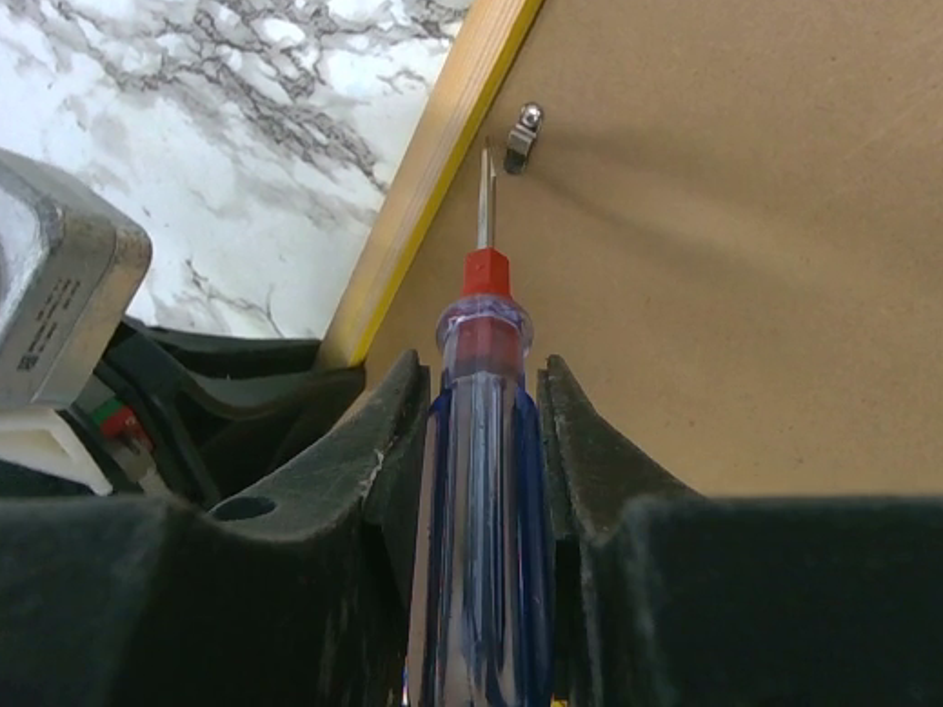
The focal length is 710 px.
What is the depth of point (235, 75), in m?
0.282
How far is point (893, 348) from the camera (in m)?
0.186
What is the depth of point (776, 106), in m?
0.180
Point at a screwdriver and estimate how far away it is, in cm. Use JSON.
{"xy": [482, 571], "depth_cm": 9.9}
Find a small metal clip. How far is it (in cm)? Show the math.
Position in the image: (524, 135)
Edges: (509, 173), (535, 103)
Size in pixels = √((535 - 509)² + (173 - 103)²) = 75 px
Actual size ≈ 2.3 cm
Distance = focal length × actual size / size in pixels = 710 × 2.3 / 75 = 21.8 cm
